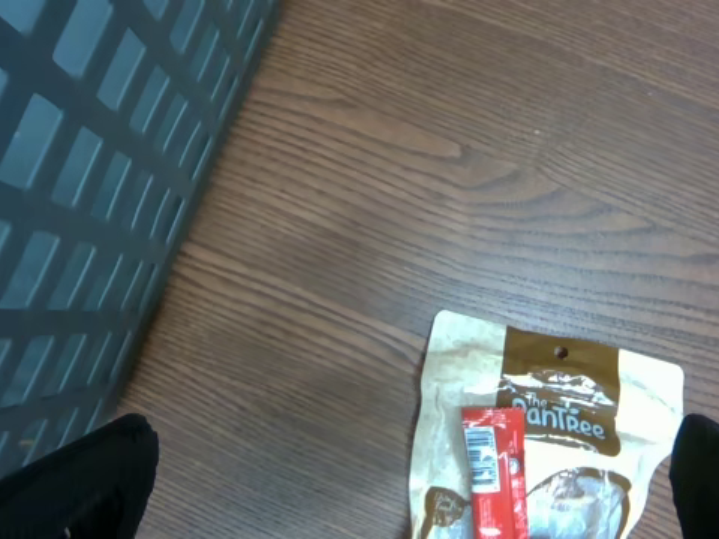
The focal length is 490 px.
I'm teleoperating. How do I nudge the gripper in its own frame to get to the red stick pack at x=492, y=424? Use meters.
In gripper coordinates, the offset from the fingertips to the red stick pack at x=492, y=424 is 0.046 m to the right, 0.117 m down and 0.127 m forward.
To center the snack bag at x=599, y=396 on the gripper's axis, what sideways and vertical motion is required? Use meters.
The in-plane displacement from the gripper axis to the snack bag at x=599, y=396 amounts to 0.111 m to the right and 0.114 m down.
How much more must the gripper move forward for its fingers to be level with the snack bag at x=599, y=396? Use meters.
Ignoring sideways offset, the snack bag at x=599, y=396 is ahead of the fingertips along the gripper's pointing direction by 0.147 m.
